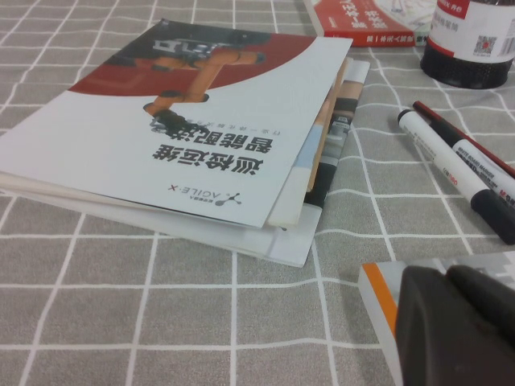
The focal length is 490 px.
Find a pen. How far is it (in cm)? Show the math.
Location: (485, 203)
Edges: (452, 183), (468, 167)
Size in pixels = √((468 - 452)² + (183 - 167)²) = 23 px
Physical size ≈ 1.5 cm
Distance from the camera = focal length · physical size / size in pixels = 490 · 1.5 / 23 = 32.0 cm
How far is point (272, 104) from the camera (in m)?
0.396
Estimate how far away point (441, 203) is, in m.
0.331
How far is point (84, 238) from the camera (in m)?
0.301
